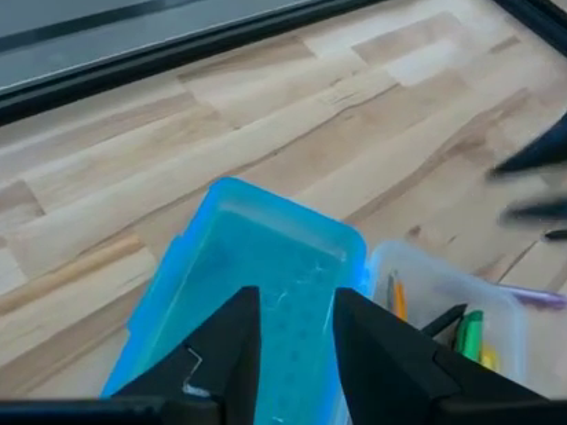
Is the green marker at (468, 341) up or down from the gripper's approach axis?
It's down in the gripper's frame.
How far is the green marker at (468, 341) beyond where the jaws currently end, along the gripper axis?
198 millimeters in the pointing direction.
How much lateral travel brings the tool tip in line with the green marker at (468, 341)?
Looks like 153 millimeters to the right.
